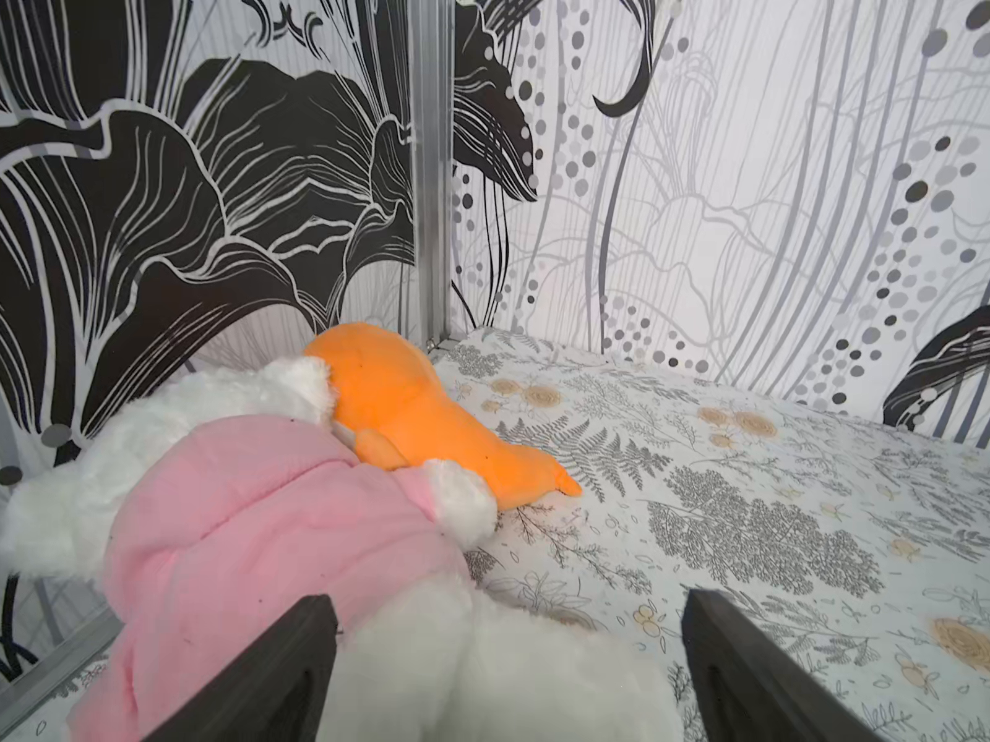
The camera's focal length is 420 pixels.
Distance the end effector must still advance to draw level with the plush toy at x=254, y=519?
5.3 centimeters
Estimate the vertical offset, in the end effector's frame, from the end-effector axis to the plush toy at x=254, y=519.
down 2.7 centimeters
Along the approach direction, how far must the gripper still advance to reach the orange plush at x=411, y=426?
16.7 centimeters
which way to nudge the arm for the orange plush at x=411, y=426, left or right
left
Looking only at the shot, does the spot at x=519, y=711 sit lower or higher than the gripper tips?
lower
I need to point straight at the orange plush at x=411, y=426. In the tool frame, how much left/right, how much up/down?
left 6.0 centimeters / down 6.4 centimeters
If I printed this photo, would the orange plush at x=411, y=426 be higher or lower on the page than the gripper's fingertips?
higher
